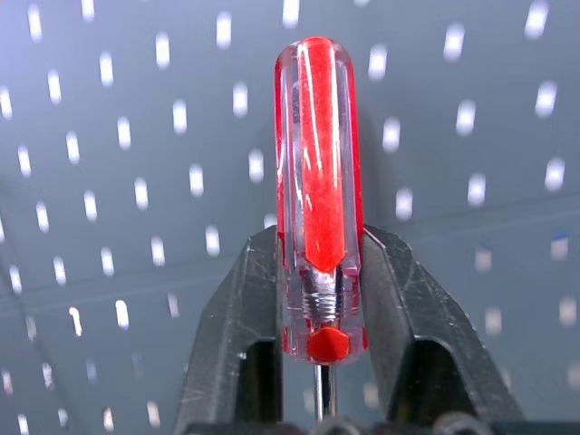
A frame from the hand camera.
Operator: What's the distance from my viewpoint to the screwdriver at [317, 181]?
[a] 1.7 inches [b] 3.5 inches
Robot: b
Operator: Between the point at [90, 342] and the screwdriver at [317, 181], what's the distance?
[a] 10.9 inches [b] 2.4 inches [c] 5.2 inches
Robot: c
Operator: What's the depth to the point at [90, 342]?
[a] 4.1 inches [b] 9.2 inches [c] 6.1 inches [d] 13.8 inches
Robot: c
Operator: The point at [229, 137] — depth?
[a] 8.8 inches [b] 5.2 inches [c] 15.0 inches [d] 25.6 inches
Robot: b
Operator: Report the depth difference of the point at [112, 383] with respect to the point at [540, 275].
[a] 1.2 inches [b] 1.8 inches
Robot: a
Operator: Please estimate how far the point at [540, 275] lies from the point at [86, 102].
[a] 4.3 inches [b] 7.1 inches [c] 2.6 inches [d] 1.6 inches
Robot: b
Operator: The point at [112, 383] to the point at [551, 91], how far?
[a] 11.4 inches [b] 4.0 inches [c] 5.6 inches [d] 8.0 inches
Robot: d
